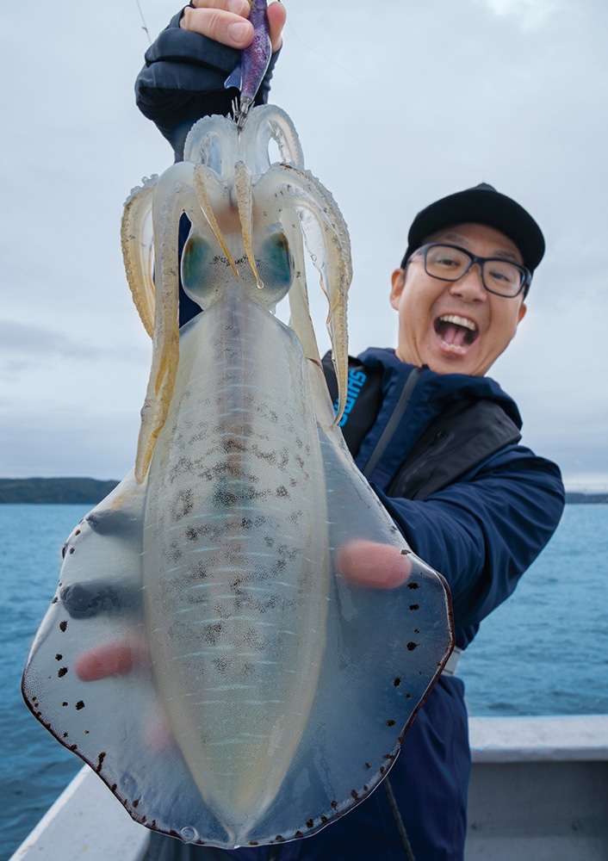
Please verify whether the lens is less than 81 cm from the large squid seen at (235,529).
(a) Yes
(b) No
a
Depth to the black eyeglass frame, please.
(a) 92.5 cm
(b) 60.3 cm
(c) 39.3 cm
a
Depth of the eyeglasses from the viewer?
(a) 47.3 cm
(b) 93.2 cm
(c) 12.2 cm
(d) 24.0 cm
b
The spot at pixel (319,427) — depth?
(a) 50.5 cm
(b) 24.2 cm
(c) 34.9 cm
a
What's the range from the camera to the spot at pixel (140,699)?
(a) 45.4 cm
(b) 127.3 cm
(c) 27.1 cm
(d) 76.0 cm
a
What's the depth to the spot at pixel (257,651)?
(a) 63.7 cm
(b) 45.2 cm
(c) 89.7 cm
b
